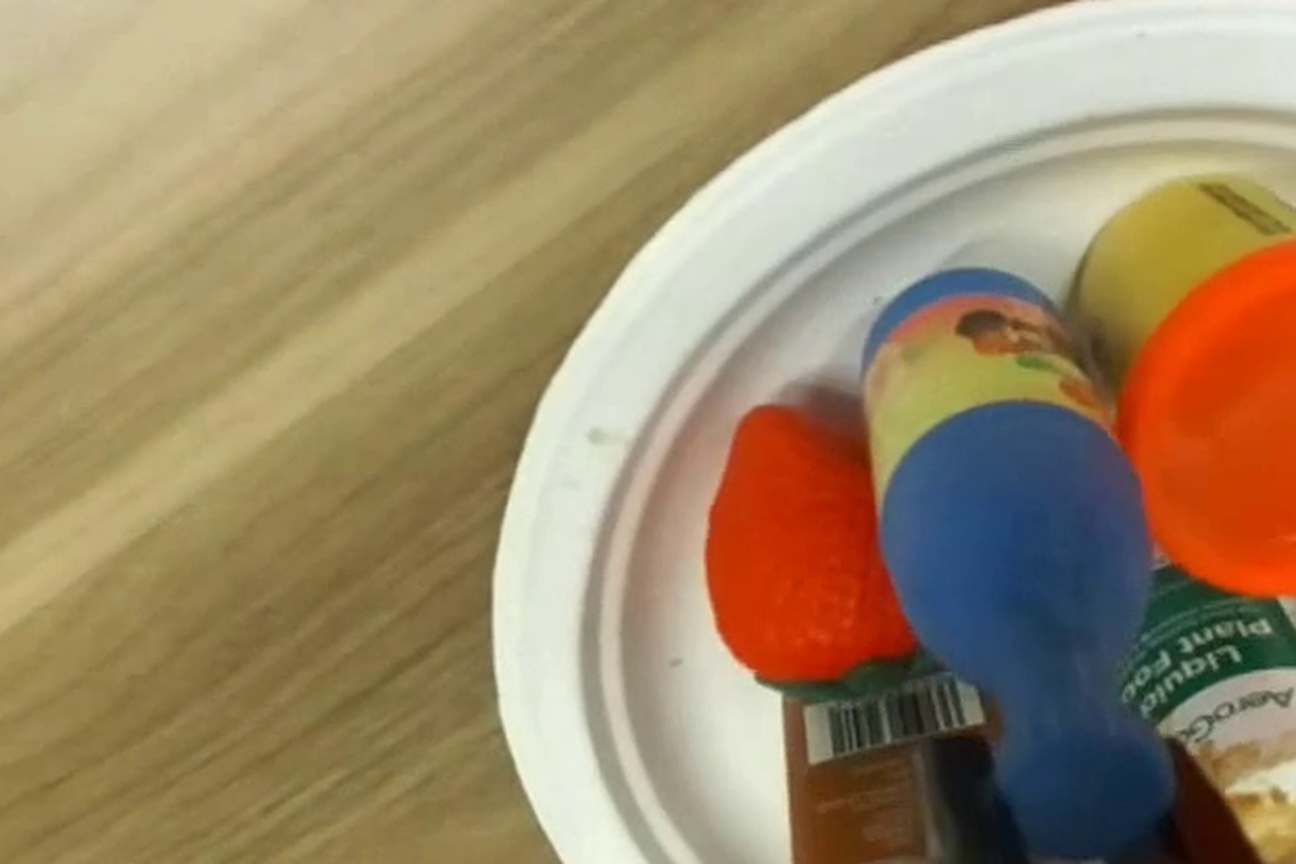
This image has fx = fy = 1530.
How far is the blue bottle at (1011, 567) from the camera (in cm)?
17.8
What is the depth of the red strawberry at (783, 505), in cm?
25.1
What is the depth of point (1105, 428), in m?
0.19
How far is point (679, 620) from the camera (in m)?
0.28
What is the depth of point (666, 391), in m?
0.24
